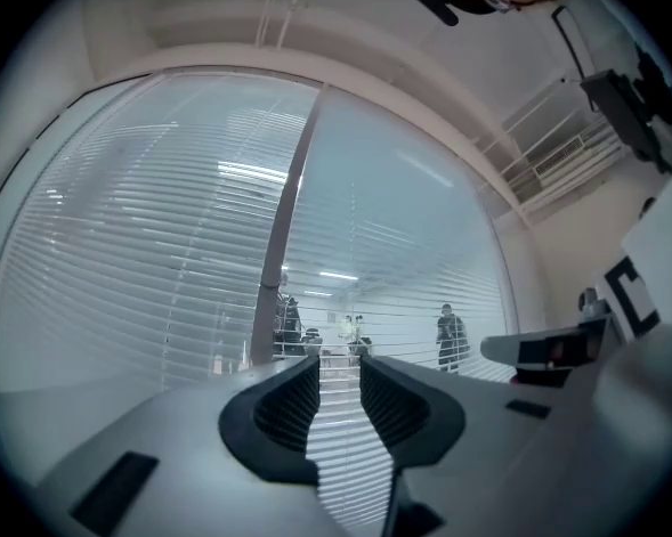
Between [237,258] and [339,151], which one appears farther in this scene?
[339,151]

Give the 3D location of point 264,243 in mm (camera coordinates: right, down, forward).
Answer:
(-136, -48, 311)

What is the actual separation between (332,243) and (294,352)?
0.772 ft

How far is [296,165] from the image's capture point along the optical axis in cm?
38.4

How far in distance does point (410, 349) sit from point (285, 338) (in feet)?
0.927

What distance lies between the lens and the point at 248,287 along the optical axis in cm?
28.0

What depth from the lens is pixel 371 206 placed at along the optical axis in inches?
17.46

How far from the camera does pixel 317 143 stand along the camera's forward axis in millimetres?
448

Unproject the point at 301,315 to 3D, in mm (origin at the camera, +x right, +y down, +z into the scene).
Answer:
(-63, 87, 309)

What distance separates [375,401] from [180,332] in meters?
0.317

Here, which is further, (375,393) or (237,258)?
(237,258)

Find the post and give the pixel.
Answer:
(276,241)

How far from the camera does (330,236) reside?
37.9 centimetres

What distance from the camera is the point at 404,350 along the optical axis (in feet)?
1.173

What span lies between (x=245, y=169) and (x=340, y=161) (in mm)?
263

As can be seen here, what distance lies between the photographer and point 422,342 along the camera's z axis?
1.249 ft

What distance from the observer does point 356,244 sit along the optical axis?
39.6 centimetres
